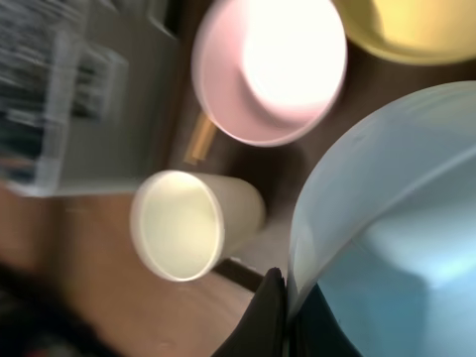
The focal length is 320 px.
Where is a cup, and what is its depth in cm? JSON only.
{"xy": [198, 212], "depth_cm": 24.1}
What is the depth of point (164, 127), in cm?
32.2
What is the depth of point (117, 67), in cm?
27.4
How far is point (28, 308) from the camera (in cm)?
41.9
